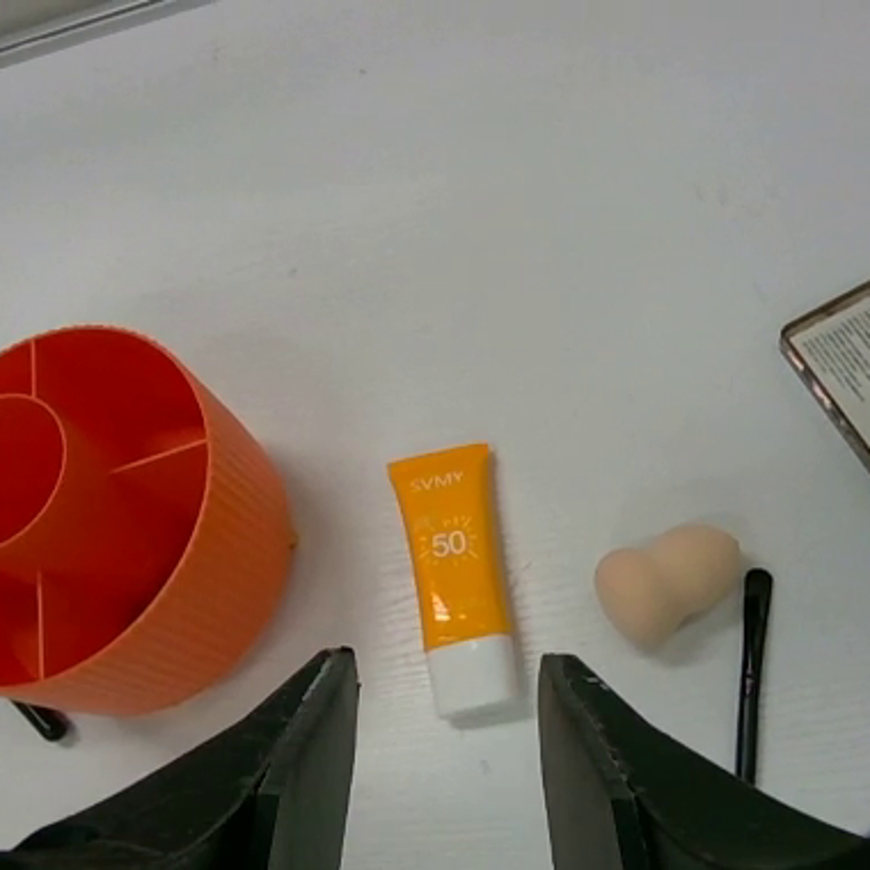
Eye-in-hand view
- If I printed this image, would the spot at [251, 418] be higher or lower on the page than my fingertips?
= higher
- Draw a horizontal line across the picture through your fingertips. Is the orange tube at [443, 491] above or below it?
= above
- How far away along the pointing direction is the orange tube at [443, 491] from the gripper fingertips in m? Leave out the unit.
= 0.186
